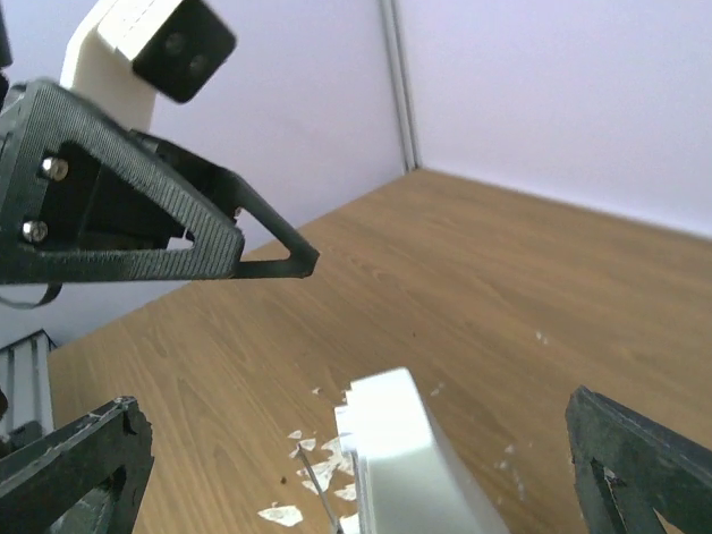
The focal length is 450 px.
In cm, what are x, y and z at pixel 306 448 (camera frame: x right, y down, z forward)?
(-4.4, 16.0, 39.1)

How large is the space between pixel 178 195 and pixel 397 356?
35.6 centimetres

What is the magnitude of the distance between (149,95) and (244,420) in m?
0.321

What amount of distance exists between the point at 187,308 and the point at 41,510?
59.6 centimetres

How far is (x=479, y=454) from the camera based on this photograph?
351 mm

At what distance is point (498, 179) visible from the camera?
773 millimetres

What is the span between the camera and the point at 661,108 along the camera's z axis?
0.515 metres

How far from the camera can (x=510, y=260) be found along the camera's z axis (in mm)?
564

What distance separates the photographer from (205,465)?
0.396 m

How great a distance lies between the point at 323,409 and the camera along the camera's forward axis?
0.424 m

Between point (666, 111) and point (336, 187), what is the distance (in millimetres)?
523

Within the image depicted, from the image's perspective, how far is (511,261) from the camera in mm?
561

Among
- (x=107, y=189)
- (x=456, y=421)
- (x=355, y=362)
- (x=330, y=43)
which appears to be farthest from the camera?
(x=330, y=43)

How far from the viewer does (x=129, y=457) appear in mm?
86

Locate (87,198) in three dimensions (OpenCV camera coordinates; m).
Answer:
(-0.092, -0.023, 0.150)

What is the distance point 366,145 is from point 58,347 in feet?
2.043

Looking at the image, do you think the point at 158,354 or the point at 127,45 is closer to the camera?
the point at 127,45

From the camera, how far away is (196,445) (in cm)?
41.9

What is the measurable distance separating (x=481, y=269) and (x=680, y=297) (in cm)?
20.9

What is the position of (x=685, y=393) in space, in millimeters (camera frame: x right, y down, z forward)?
(268, 103, 357)

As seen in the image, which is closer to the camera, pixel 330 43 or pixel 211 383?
pixel 211 383

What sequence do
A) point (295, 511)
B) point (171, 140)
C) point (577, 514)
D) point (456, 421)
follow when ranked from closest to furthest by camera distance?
point (577, 514), point (295, 511), point (456, 421), point (171, 140)

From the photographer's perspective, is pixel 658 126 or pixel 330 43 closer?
pixel 658 126
